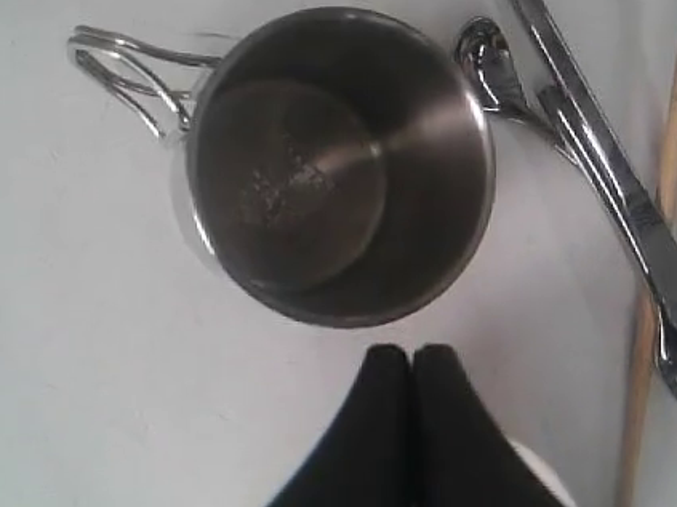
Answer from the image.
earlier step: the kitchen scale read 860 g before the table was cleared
Q1. Looking at this photo, what's the depth of the surface at (130, 407)?
A1. 264 mm

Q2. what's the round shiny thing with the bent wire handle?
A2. a steel mug

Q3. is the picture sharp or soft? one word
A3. soft

Q4. What's the depth of the steel spoon at (485, 55) in this frame?
A4. 293 mm

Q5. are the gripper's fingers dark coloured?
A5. yes, they're black

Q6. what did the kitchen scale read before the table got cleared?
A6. 860 g

Q7. what depth is the spot at (594, 151) at
A7. 302 mm

